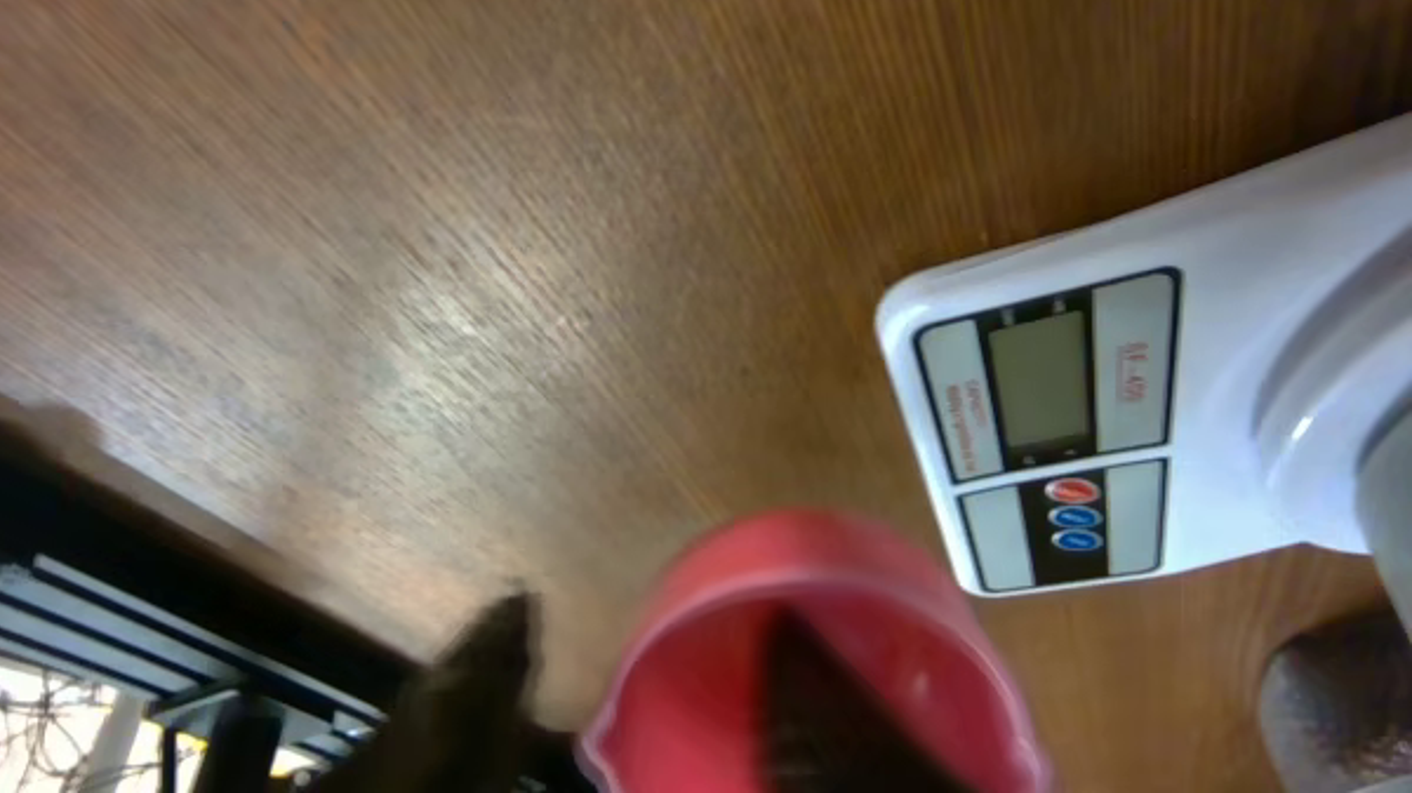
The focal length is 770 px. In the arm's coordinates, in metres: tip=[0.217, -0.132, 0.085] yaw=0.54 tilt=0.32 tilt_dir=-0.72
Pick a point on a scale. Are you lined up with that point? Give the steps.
Scale: at (1154, 361)
Spot straight below the gripper: (611, 212)
Gap right in the image ≈ 0.125 m
Gap up in the image ≈ -0.032 m
Image right, in the arm's axes = (cos(yaw), sin(yaw)) = (cos(0.54), sin(0.54)) = (0.858, 0.514)
Image up, in the arm's axes = (-sin(yaw), cos(yaw)) = (-0.514, 0.858)
Move = gap right · image right + gap up · image up = 0.125 · (0.858, 0.514) + (-0.032) · (-0.514, 0.858) = (0.124, 0.037) m
Goal = tip + move = (0.217, -0.132) + (0.124, 0.037) = (0.341, -0.095) m
Length of the move = √(0.124² + 0.037²) = 0.129 m
Lined up (within 0.02 m)? 0.129 ≥ 0.02, so no
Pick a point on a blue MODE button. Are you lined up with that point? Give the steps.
Blue MODE button: at (1074, 542)
Spot straight below the gripper: (611, 212)
Gap right in the image ≈ 0.141 m
Gap up in the image ≈ -0.115 m
Image right, in the arm's axes = (cos(yaw), sin(yaw)) = (cos(0.54), sin(0.54)) = (0.858, 0.514)
Image up, in the arm's axes = (-sin(yaw), cos(yaw)) = (-0.514, 0.858)
Move = gap right · image right + gap up · image up = 0.141 · (0.858, 0.514) + (-0.115) · (-0.514, 0.858) = (0.180, -0.026) m
Goal = tip + move = (0.217, -0.132) + (0.180, -0.026) = (0.397, -0.158) m
Length of the move = √(0.180² + (-0.026)²) = 0.182 m
Lined up (within 0.02 m)? 0.182 ≥ 0.02, so no
